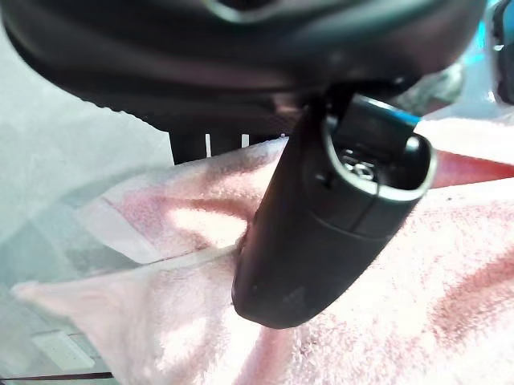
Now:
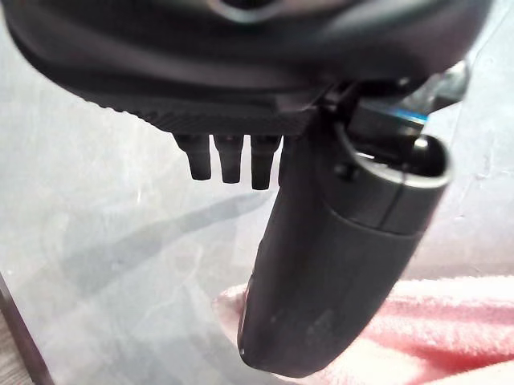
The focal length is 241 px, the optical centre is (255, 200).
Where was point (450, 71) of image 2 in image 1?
on the gripper
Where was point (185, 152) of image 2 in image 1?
moved
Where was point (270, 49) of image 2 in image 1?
on the gripper
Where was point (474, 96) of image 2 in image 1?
out of view
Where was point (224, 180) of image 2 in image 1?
moved
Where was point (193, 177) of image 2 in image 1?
moved
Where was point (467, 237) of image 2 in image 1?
out of view
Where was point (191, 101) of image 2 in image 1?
on the gripper
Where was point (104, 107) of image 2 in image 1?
on the gripper
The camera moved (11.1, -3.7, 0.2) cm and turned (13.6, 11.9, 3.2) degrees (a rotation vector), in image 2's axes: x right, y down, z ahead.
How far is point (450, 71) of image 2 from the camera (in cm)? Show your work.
Same point in image 1: it moves with the camera, so can't triangulate
Depth: about 5.1 cm
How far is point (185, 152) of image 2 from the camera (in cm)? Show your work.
Same point in image 1: it moved, so can't triangulate
Depth: about 5.9 cm
